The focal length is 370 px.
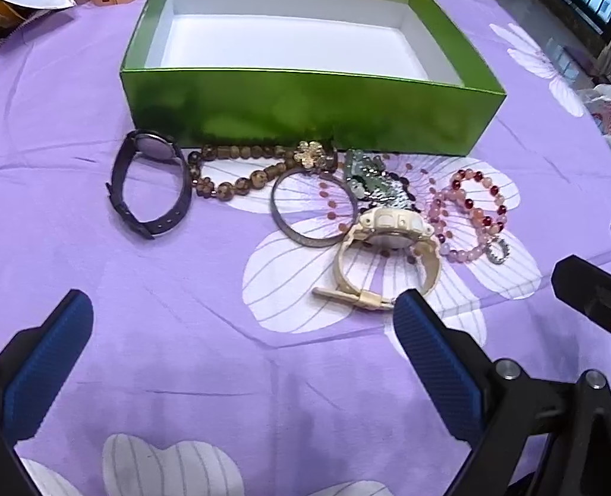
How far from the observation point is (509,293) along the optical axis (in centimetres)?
24.6

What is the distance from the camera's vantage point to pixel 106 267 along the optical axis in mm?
200

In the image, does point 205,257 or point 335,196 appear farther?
point 335,196

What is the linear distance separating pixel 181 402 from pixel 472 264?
0.212 meters

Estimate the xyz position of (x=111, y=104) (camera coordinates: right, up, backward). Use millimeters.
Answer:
(-160, 117, -255)

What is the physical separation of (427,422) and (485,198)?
0.184 metres

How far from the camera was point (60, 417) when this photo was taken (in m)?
0.156

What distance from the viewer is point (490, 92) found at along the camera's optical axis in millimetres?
229

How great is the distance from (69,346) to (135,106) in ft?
0.577

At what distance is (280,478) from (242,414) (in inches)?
1.70

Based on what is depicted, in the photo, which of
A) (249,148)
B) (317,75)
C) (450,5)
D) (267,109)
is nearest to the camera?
(317,75)

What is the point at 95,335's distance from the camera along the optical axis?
0.182m

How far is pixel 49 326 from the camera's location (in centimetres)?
7.7

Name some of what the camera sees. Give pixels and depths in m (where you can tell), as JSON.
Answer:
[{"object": "cream watch", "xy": [384, 245], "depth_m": 0.233}, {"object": "black watch", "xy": [153, 191], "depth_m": 0.229}, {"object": "cloth", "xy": [182, 346], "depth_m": 0.192}, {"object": "metal bangle", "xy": [313, 209]}, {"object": "empty green box", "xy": [313, 108], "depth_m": 0.228}]

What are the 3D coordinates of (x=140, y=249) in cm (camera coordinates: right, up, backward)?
(-10.1, -0.3, -21.0)

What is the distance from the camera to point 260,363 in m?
0.197

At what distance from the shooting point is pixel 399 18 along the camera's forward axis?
1.194ft

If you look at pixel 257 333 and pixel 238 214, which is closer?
pixel 257 333
